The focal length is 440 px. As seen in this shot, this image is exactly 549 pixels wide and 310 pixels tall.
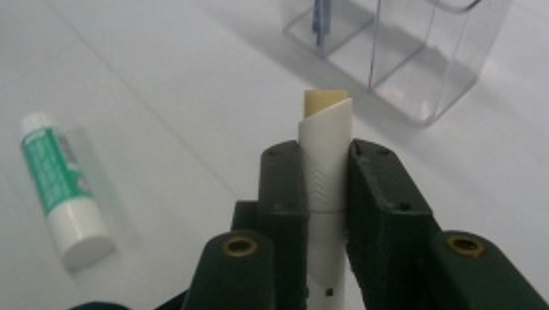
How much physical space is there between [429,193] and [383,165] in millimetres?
157

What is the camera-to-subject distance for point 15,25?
13.61 inches

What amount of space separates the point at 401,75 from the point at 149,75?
169 mm

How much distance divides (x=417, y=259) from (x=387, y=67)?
18.6 centimetres

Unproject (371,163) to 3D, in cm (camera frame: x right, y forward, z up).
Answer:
(2.0, 9.0, -0.2)

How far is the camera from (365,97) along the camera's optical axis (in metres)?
0.27

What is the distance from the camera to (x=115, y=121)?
283 mm

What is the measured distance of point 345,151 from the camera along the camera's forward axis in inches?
3.75

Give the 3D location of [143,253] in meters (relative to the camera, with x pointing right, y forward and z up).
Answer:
(-0.069, 0.232, -0.052)

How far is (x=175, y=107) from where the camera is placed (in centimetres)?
28.4

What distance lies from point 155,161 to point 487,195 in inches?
7.45

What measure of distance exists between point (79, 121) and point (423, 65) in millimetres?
215

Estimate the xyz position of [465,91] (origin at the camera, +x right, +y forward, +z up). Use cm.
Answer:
(11.7, 26.2, 3.9)

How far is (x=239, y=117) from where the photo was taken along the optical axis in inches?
10.79

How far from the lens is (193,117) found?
277mm

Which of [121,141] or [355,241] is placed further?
[121,141]

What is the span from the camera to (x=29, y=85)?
0.31m

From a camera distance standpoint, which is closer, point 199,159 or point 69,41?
point 199,159

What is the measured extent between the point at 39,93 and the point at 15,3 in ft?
0.37

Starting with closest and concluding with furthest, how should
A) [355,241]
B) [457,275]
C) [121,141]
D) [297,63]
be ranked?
1. [457,275]
2. [355,241]
3. [121,141]
4. [297,63]

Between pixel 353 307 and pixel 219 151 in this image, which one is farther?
pixel 219 151

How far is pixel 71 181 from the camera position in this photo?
0.23 metres

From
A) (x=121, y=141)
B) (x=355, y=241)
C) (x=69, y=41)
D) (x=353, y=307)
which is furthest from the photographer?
(x=69, y=41)
